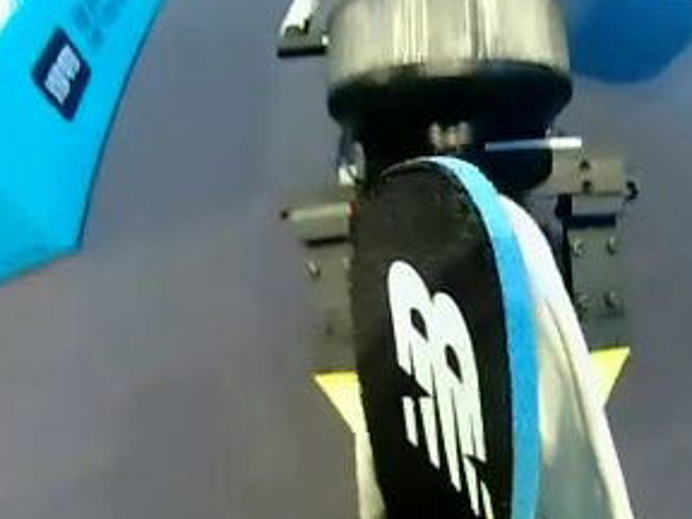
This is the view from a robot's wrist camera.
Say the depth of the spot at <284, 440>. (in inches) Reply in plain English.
The spot at <284, 440> has a depth from the camera of 9 inches.
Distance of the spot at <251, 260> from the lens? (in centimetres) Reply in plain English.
Seen from the camera, the spot at <251, 260> lies at a depth of 28 centimetres.
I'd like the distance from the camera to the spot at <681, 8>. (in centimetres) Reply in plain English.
The depth of the spot at <681, 8> is 31 centimetres.
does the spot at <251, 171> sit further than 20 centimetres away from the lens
Yes.
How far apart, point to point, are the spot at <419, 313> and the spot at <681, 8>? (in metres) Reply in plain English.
The direct distance between the spot at <419, 313> and the spot at <681, 8> works out to 0.38 metres.
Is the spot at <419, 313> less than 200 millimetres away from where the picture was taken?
Yes.
